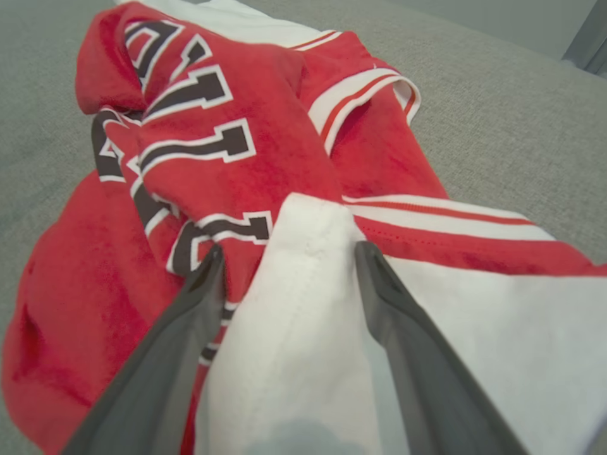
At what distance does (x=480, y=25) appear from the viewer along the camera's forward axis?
463 mm

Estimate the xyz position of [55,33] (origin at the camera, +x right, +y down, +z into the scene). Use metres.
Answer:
(-0.217, -0.170, 0.247)

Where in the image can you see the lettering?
[236,141]

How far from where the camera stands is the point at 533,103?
0.575ft

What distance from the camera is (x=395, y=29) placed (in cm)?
22.8

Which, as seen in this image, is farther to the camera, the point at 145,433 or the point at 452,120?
the point at 452,120

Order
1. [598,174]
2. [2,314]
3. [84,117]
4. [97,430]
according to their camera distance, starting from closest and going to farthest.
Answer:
[97,430] → [2,314] → [598,174] → [84,117]

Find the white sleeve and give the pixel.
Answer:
(295, 297)

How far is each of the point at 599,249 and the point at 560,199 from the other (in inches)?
0.98

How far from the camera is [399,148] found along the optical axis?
146 mm

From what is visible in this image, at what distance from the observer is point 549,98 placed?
0.587 feet

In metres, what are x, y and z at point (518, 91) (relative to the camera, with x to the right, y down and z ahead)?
(0.123, -0.078, 0.182)

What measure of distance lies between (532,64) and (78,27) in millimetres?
353

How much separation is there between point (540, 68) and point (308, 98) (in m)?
0.160

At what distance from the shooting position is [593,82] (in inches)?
7.53

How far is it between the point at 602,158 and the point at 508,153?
0.149ft

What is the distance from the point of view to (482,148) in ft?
0.505

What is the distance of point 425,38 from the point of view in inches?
8.69

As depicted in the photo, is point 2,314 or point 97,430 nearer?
point 97,430
